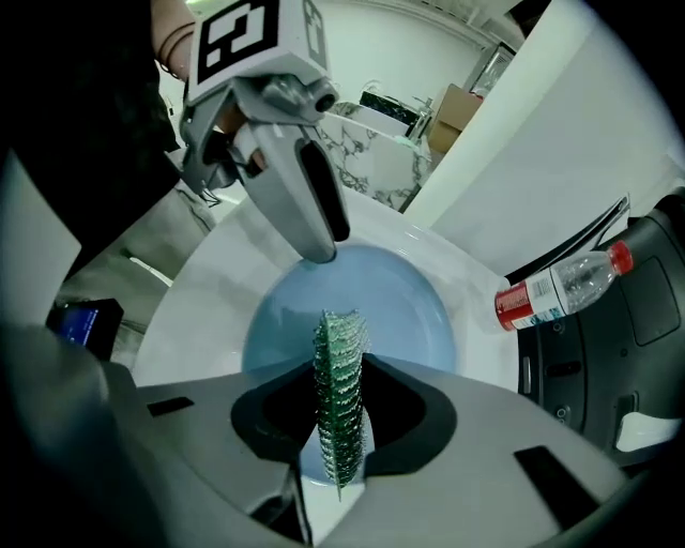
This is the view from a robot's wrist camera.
For this image, determine the depth of the plate located at x=412, y=311. Give it in m.
0.191
Tell me which of the surface at x=257, y=169 and the surface at x=336, y=263 sits nearer to the lens.
surface at x=257, y=169
How far is the surface at x=226, y=295 from me, looking through this camera? Give it in m.
0.145
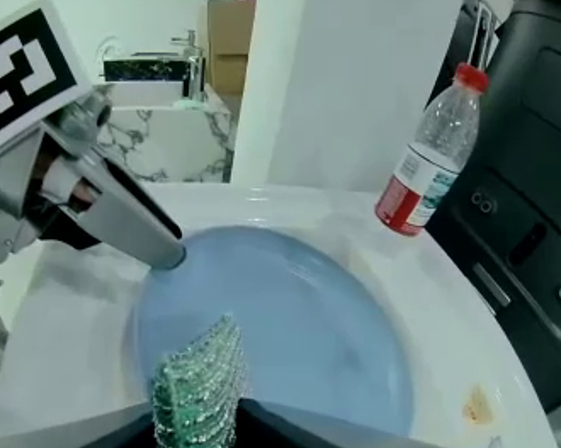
For this image, determine the depth of the plate located at x=291, y=323. Give it in m.
0.223
Tell me which of the surface at x=140, y=78 and the surface at x=141, y=224 sits nearer to the lens.
surface at x=141, y=224
How far is the surface at x=34, y=370 from me, looking through this camera? Give it in m.
0.107
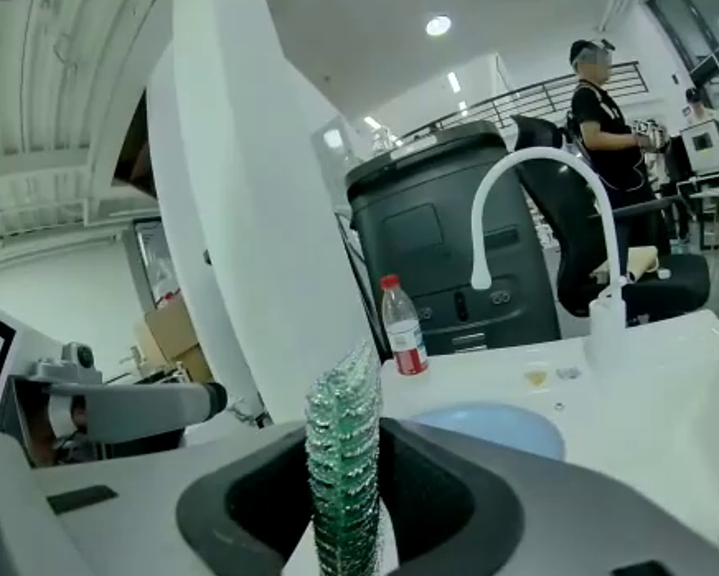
For this image, determine the depth of the surface at x=406, y=299. Give it in m.
0.449
Tell me which of the plate located at x=490, y=431 and the surface at x=386, y=111 sits nearer to the lens.
plate located at x=490, y=431
How far is the surface at x=388, y=76 from me, looking through this camera? Give it in m.
4.424
